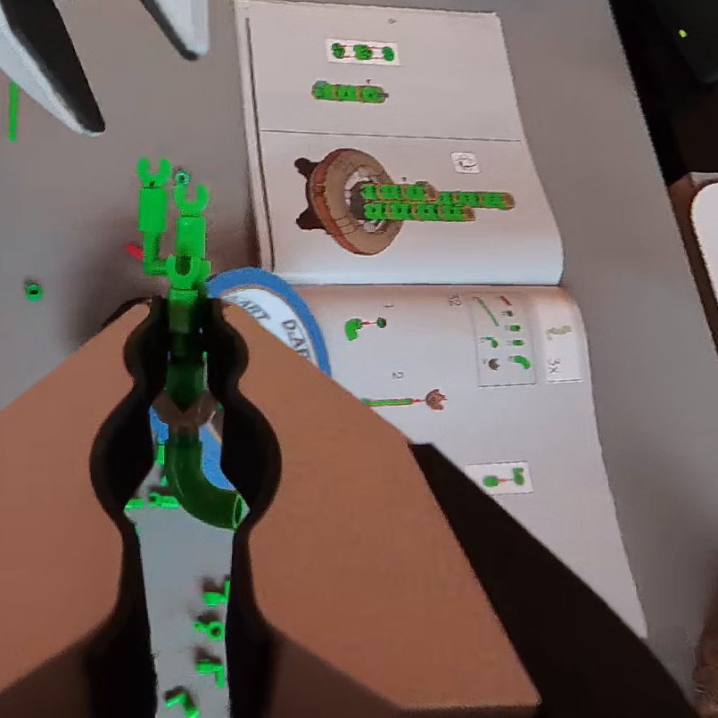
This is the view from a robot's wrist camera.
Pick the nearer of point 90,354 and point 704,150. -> Point 90,354.
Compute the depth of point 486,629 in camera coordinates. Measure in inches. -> 3.0 inches.
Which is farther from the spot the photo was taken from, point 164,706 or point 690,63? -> Point 690,63.
